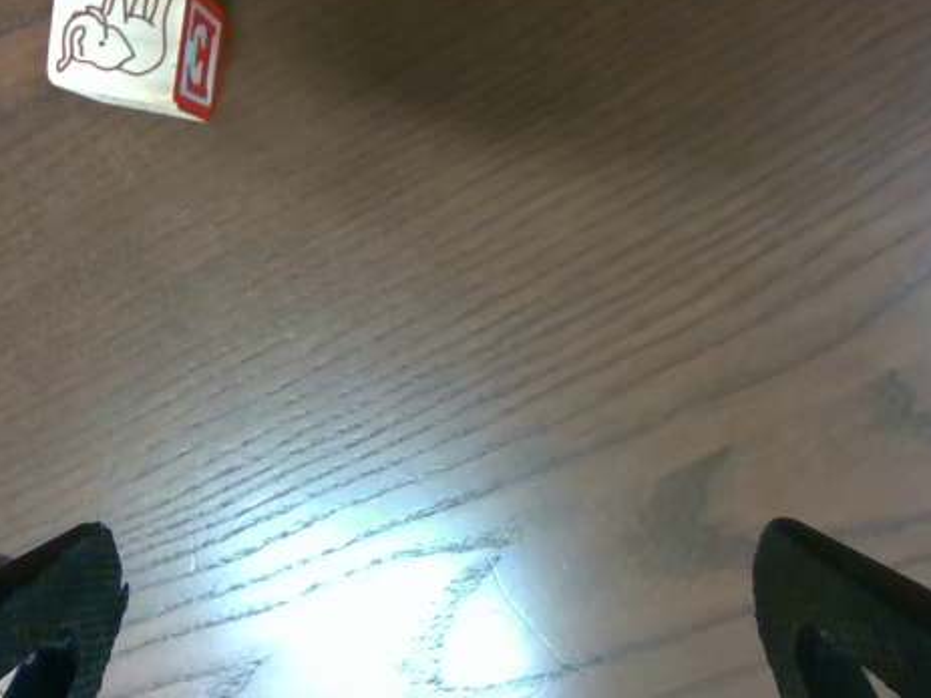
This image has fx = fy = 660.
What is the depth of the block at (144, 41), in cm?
15.5
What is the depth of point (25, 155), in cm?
18.3
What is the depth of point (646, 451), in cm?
20.0
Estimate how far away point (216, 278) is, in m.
0.189
